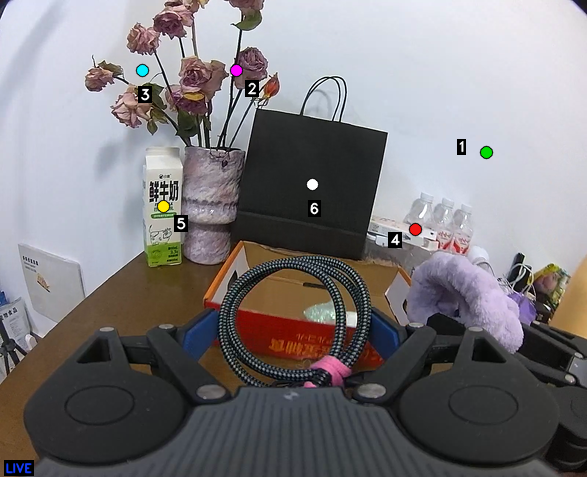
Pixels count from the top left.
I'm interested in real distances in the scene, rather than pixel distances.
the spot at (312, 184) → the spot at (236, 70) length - 9.7 inches
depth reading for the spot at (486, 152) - 21.7 inches
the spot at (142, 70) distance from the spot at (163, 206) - 15.7 inches
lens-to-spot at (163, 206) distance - 18.8 inches
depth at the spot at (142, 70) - 20.4 inches
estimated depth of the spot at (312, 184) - 19.7 inches
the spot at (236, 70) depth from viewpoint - 14.6 inches
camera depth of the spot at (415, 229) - 20.7 inches
